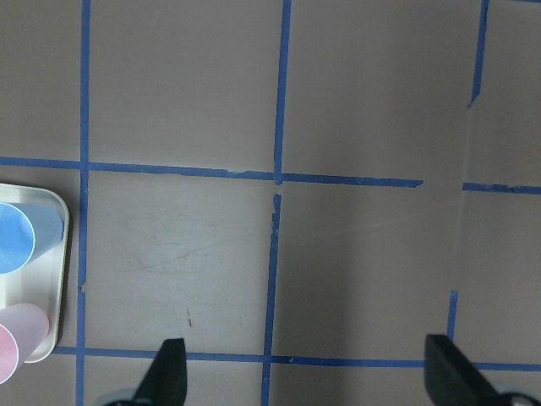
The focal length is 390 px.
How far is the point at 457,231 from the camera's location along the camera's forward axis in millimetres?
510

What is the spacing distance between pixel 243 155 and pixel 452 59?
0.288 m

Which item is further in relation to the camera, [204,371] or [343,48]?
[204,371]

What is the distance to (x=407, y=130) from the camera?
0.495 meters

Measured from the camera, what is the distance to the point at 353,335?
1.700 ft

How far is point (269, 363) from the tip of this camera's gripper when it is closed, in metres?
0.388

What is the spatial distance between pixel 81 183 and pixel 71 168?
2.1cm

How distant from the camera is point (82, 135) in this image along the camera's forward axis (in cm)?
48.2

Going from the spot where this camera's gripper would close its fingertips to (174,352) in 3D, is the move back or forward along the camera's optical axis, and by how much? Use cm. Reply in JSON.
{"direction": "back", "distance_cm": 2.7}

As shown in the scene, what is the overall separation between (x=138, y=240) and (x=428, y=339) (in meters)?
0.421

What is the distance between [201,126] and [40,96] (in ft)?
0.648

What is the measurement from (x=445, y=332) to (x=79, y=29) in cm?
60.3

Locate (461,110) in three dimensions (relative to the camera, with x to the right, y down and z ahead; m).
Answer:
(0.238, -0.119, 0.496)

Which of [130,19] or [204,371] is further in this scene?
[204,371]

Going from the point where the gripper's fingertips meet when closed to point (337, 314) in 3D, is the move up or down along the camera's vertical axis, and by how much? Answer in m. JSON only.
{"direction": "down", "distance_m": 0.086}

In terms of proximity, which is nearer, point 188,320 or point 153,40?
point 153,40

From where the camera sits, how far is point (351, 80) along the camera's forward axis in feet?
1.598

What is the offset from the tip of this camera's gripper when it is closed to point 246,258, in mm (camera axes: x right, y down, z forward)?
(-46, 12, 343)

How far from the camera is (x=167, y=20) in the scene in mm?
473

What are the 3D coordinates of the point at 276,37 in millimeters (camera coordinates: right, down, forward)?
(5, -204, 479)

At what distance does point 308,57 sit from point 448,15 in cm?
18.1

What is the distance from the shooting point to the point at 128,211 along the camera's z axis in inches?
19.40

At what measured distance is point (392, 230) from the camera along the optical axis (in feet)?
1.663

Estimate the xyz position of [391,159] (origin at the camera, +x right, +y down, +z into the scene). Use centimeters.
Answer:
(15.1, -5.7, 49.8)

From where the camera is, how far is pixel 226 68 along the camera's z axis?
481mm
